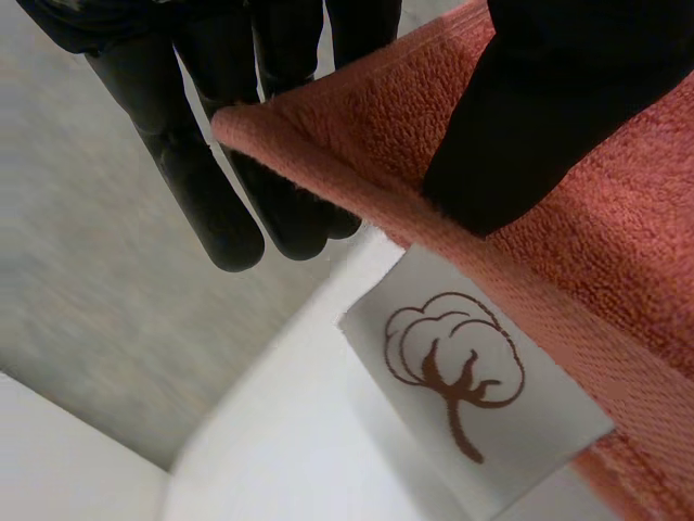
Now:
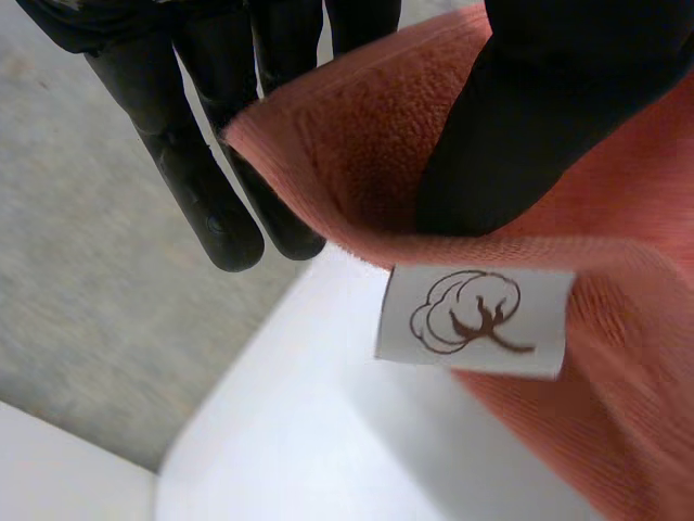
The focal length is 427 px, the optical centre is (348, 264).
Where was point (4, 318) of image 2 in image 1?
[33, 301]
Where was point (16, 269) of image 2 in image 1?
[49, 253]
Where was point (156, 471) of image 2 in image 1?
[169, 470]
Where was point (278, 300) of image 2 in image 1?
[303, 303]
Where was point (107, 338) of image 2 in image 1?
[131, 328]
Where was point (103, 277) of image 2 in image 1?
[131, 267]
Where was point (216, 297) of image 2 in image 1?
[241, 296]
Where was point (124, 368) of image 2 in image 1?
[144, 361]
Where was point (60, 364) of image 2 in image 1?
[82, 351]
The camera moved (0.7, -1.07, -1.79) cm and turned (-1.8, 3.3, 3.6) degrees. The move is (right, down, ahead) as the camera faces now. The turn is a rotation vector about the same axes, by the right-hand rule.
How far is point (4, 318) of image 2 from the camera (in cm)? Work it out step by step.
Same point in image 1: (33, 301)
Lens distortion: small
With the camera's turn undone = (33, 301) rotated by (1.8, -3.3, -3.6) degrees = (-3, 310)
Parallax in y = 310 − 318 = -8 px, too small to triangulate
Estimated depth ≈ 49.1 cm
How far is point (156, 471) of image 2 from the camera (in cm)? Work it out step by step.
Same point in image 1: (169, 470)
Lens distortion: small
With the camera's turn undone = (169, 470) rotated by (1.8, -3.3, -3.6) degrees = (156, 470)
Parallax in y = 470 − 471 = -1 px, too small to triangulate
Estimated depth ≈ 55.7 cm
